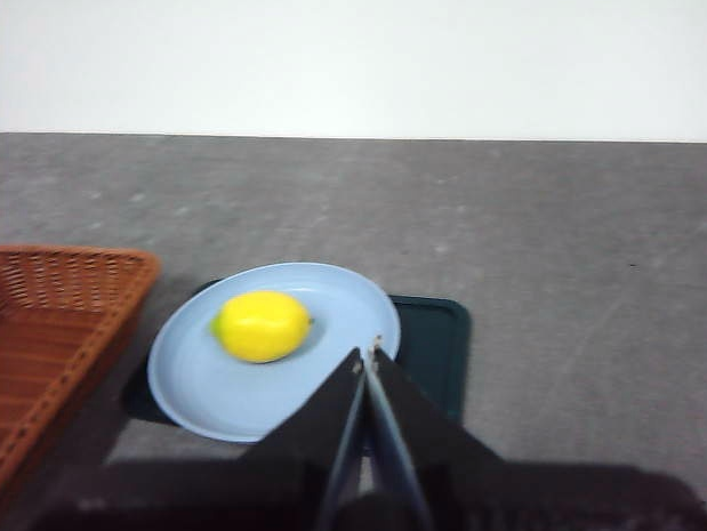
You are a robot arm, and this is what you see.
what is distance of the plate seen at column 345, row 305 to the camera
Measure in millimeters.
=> 468 millimeters
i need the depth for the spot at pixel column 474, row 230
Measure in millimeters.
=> 578 millimeters
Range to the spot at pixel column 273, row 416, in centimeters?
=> 38.5 centimeters
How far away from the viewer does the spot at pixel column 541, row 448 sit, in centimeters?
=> 35.9 centimeters
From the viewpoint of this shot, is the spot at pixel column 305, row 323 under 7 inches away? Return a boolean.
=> false
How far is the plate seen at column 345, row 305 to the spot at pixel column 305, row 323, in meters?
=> 0.060 meters
